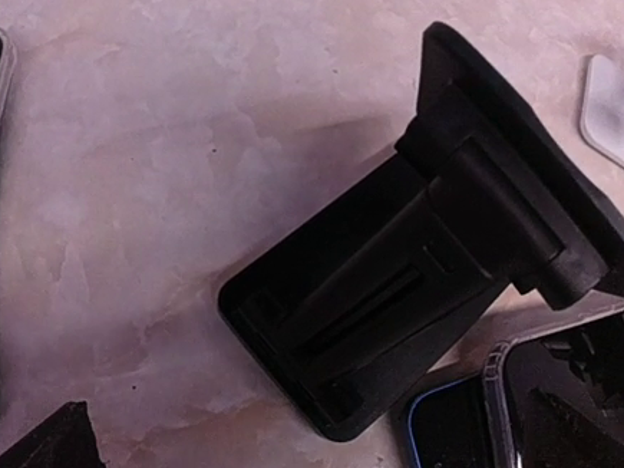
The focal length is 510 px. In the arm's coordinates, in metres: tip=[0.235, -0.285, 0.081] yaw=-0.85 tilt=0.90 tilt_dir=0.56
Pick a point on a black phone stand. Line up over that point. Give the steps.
Black phone stand: pixel (479, 208)
Where the gripper would land: (270, 418)
Gap right in the picture ≈ 0.031 m
Gap up in the picture ≈ 0.041 m
Picture right, in the arm's axes = (cos(yaw), sin(yaw)) = (cos(-0.85), sin(-0.85)) = (0.660, -0.751)
Picture up, in the arm's axes = (-sin(yaw), cos(yaw)) = (0.751, 0.660)
Move = gap right * picture right + gap up * picture up = 0.031 * (0.660, -0.751) + 0.041 * (0.751, 0.660) = (0.051, 0.004) m
Target = tip + move = (0.235, -0.285) + (0.051, 0.004) = (0.286, -0.281) m
Length of the move = sqrt(0.051^2 + 0.004^2) = 0.051 m
Lined up before the move (within 0.02 m)? 0.051 >= 0.02, so no
